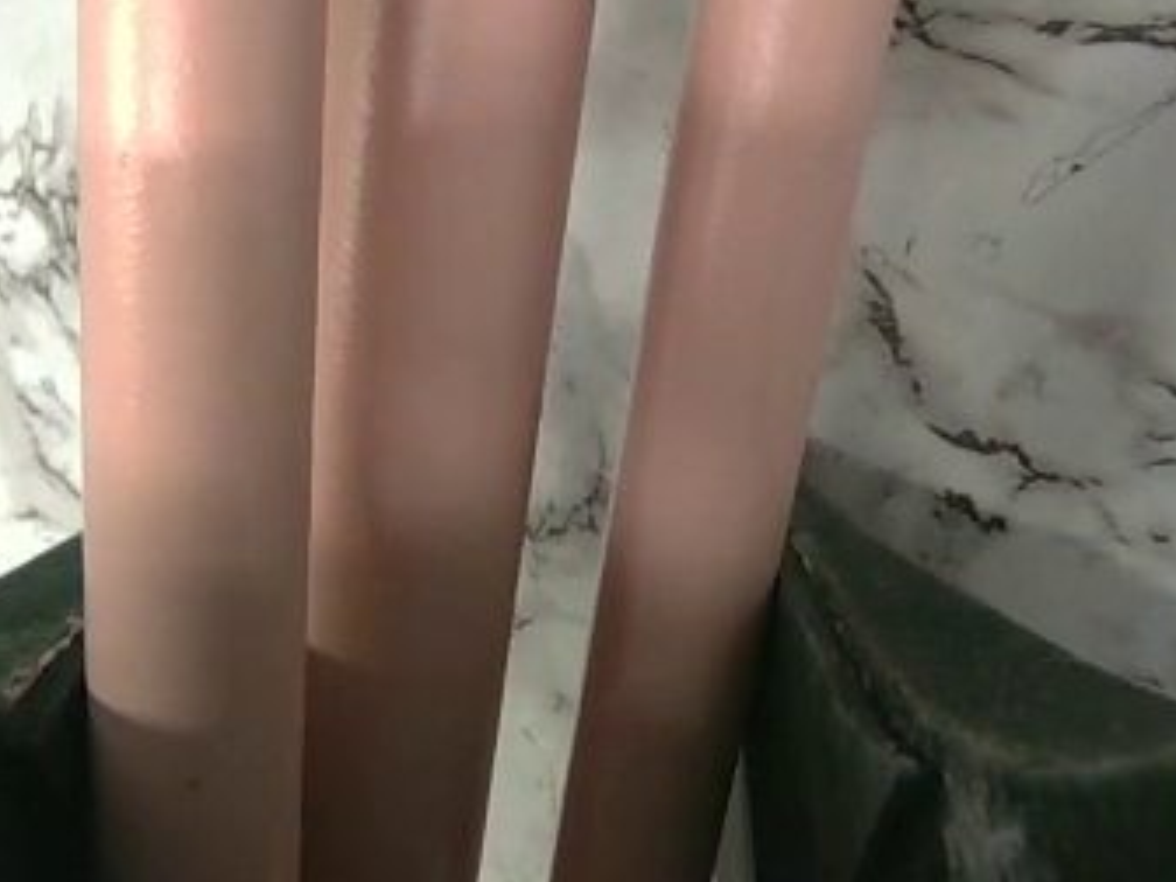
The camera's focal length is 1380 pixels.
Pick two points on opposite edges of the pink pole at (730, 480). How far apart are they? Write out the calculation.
Actual span ≈ 1.2 cm
Endpoints: (622, 462), (791, 490)
Apparent span = √((791 − 622)² + (490 − 462)²) = 171 px
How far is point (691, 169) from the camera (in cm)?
9.0
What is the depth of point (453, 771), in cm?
10.0
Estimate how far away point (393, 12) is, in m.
0.084
